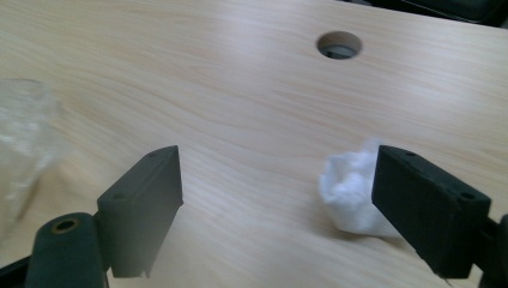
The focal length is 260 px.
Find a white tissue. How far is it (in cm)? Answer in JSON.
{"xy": [346, 179], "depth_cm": 17.5}
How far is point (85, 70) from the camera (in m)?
0.306
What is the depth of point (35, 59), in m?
0.327
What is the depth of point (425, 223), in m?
0.074
